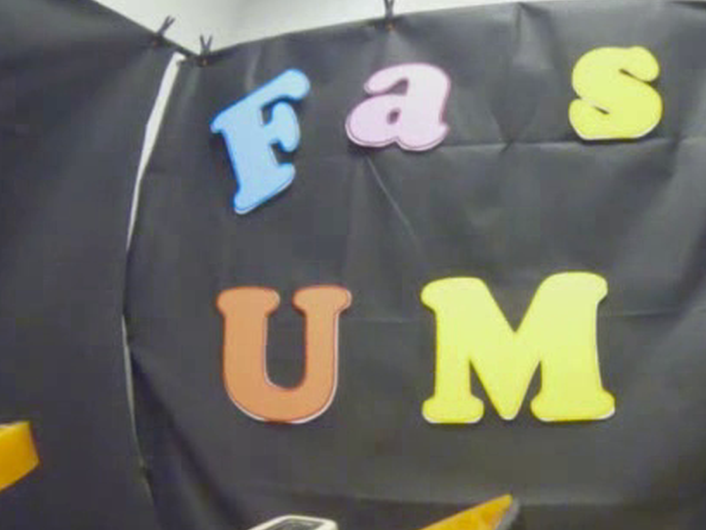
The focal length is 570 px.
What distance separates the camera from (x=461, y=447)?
3.284ft

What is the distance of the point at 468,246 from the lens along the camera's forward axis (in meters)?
1.113

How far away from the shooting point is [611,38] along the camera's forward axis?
1138 millimetres

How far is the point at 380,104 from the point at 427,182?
0.287 metres

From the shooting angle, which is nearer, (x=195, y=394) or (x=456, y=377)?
(x=456, y=377)

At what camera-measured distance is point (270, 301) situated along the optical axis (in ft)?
4.027

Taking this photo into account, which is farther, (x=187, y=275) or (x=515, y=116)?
(x=187, y=275)

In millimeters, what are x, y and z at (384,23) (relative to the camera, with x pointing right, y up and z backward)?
(12, 721, -1409)

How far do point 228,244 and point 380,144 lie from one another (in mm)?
440

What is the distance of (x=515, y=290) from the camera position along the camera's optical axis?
41.27 inches

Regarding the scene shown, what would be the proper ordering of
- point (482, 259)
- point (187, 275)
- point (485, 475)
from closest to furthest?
point (485, 475), point (482, 259), point (187, 275)

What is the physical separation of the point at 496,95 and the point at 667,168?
44.4 centimetres

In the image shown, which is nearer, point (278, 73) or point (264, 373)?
point (264, 373)

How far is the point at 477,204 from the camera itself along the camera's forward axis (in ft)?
3.720

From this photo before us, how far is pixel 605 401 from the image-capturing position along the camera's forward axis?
0.910m

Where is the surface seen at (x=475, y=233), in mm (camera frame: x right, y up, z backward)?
(249, 70, -1115)

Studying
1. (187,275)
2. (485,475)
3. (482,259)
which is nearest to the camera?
(485,475)

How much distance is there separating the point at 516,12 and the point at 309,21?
1249 millimetres

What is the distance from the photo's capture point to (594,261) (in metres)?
0.995

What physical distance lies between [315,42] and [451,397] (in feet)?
3.661

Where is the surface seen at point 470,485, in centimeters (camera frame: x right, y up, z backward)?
(18.8, -46.8, -97.4)

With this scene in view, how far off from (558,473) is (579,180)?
26.00 inches

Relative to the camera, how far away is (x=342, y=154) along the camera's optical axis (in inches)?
51.58
